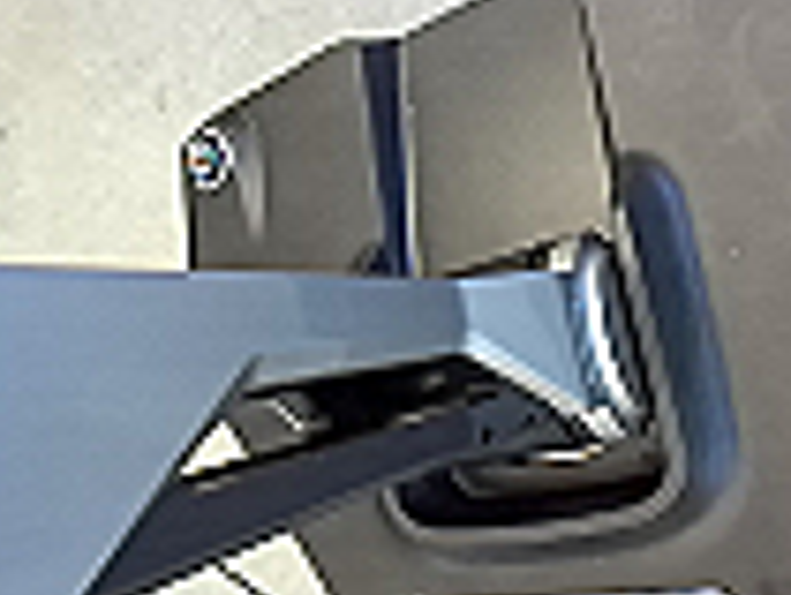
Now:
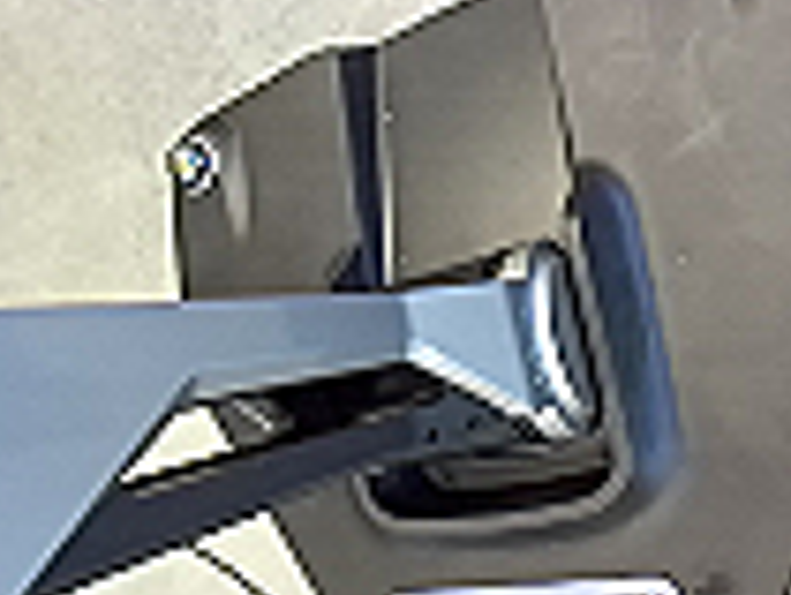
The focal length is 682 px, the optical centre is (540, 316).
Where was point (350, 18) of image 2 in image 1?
[361, 15]
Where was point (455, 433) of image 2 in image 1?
[508, 433]
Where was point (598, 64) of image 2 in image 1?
[642, 50]
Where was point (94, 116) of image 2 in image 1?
[93, 117]
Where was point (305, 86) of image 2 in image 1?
[325, 79]
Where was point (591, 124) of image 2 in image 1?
[633, 115]
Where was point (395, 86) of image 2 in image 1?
[419, 79]
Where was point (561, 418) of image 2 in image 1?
[613, 418]
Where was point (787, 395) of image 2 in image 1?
out of view
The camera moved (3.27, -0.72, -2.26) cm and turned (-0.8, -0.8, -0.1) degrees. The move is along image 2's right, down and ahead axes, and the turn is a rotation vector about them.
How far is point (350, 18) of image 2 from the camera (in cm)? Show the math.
In image 1: (361, 15)
Lens distortion: small
Corrected for the turn = (361, 15) rotated by (0.8, 0.8, 0.1) degrees = (371, 4)
Disparity in x = 371 - 350 = 21 px
Pixels from centre = 371 - 540 = -169 px
Depth = (focal length · move right - pixels from centre · move ahead) / disparity = (682 · 3.27 - (-169) · (-2.26)) / 21 = (2230.14 - 381.94) / 21 = 1848.2 / 21 = 88.0 cm
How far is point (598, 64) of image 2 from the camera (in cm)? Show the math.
In image 1: (642, 50)
Lens distortion: small
Corrected for the turn = (642, 50) rotated by (0.8, 0.8, 0.1) degrees = (653, 39)
Disparity in x = 653 - 598 = 55 px
Pixels from centre = 653 - 540 = 113 px
Depth = (focal length · move right - pixels from centre · move ahead) / disparity = (682 · 3.27 - 113 · (-2.26)) / 55 = (2230.14 - (-255.38)) / 55 = 2485.52 / 55 = 45.2 cm
